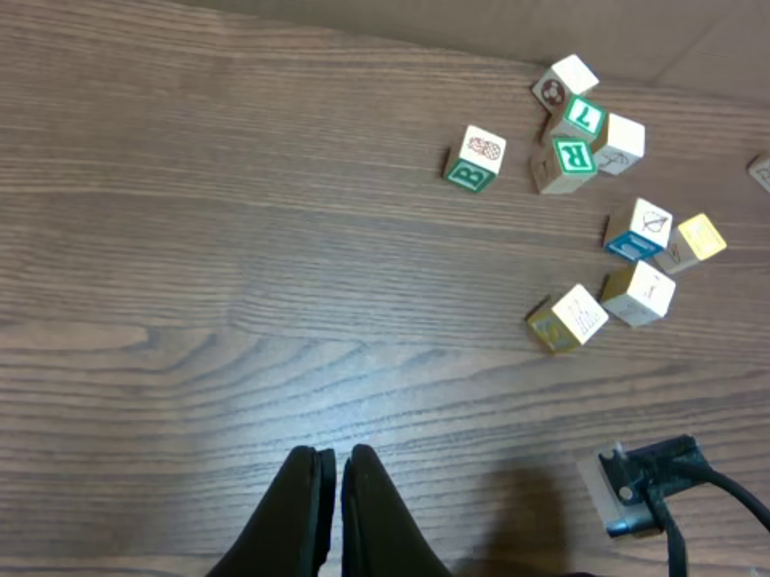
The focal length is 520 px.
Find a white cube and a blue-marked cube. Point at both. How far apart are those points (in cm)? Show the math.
White cube: pixel (637, 289), depth ~ 34.9 cm
Blue-marked cube: pixel (637, 231), depth ~ 36.5 cm
Difference across the image ~ 4.2 cm
Depth difference = 36.5 - 34.9 = 1.6 cm
Total distance = sqrt(difference across the image**2 + depth difference**2) = sqrt(4.2**2 + 1.6**2) = 4.5 cm
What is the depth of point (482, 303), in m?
0.356
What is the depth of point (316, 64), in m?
0.397
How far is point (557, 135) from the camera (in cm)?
39.7
